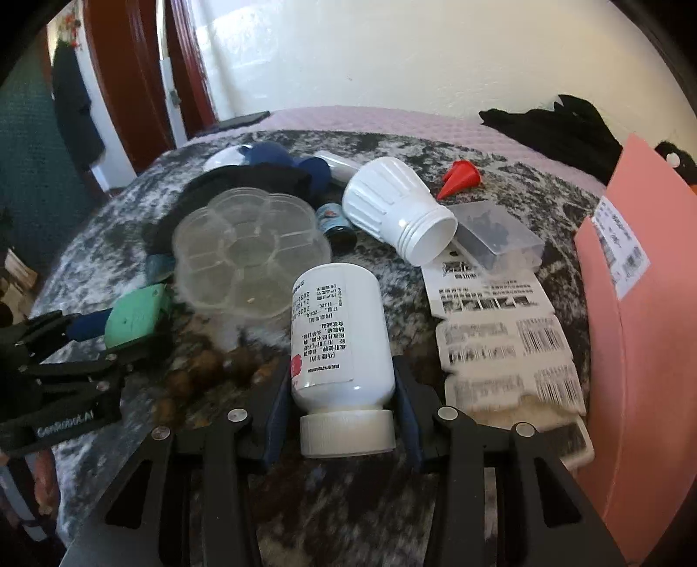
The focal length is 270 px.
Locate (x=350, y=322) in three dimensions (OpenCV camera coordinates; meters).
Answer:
(0.003, 0.010, 0.101)

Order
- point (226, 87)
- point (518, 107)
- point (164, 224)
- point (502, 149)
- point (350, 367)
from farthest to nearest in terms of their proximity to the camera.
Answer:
point (226, 87), point (518, 107), point (502, 149), point (164, 224), point (350, 367)

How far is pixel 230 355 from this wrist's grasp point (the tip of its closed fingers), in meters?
0.073

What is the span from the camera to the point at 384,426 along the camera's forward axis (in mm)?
87

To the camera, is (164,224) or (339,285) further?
(164,224)

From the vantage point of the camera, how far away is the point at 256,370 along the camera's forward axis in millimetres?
145

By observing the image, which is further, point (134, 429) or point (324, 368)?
point (134, 429)

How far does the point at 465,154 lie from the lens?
27.4 centimetres

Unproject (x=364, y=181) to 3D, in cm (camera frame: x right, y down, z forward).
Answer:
(1.5, -7.5, 16.4)

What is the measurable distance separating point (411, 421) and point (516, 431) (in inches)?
1.36

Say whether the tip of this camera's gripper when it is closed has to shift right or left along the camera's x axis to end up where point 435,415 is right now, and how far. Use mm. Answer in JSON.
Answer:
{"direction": "right", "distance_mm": 28}

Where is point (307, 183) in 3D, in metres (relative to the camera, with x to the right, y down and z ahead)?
(-0.028, -0.090, 0.199)

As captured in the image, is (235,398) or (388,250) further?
(388,250)

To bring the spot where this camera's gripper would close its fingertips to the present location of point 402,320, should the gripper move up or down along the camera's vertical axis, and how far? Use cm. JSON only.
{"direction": "up", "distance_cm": 2.2}

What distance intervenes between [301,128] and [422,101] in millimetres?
297

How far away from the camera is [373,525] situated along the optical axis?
0.093m

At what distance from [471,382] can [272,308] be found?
0.372ft

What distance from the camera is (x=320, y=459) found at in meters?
0.115

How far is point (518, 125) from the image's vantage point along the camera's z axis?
32.7cm

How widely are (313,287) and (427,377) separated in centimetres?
7.9

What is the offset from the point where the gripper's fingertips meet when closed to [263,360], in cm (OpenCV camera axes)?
(-4.7, 0.1, 2.0)

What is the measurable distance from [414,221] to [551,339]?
0.106 metres

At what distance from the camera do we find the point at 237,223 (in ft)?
0.525

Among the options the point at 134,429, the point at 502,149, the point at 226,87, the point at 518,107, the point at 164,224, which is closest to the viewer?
the point at 134,429

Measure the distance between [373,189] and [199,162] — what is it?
13.38 inches

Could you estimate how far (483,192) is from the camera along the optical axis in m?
0.226

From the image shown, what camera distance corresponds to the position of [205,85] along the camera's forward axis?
1.936 ft
